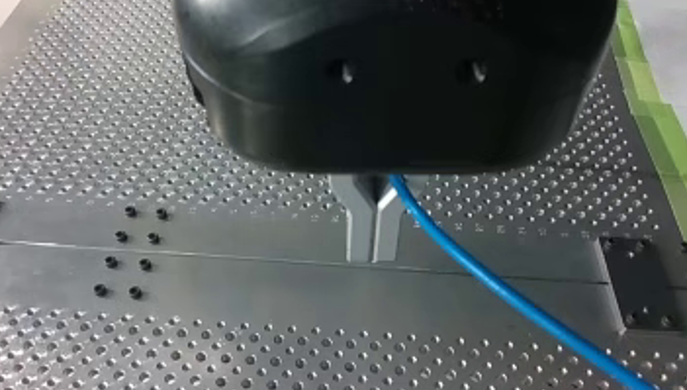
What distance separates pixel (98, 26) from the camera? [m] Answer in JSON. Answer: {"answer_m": 0.781}
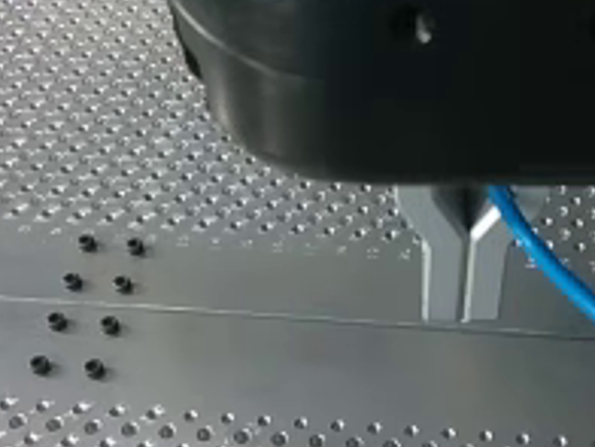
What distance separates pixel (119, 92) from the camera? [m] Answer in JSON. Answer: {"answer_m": 0.691}
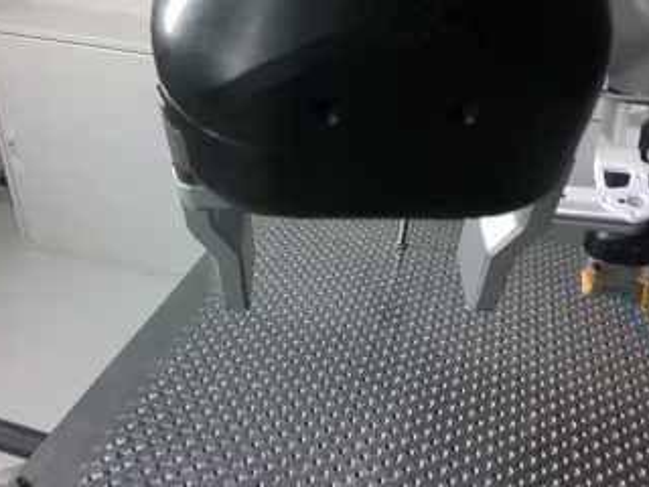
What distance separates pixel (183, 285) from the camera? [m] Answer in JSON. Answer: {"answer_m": 0.772}
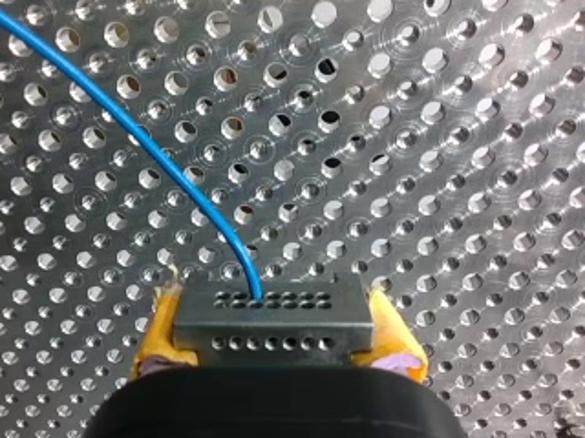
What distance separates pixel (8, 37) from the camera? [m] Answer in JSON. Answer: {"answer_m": 0.215}
